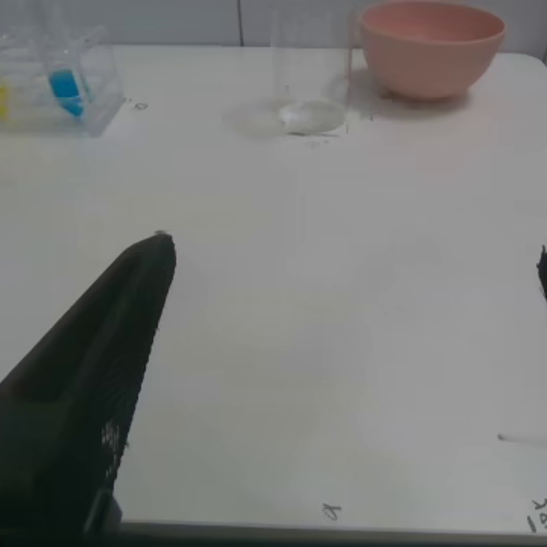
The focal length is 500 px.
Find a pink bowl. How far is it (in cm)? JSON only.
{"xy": [421, 66], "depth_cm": 46.6}
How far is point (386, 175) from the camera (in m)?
0.416
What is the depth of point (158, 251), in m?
0.113
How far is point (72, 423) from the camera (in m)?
0.074
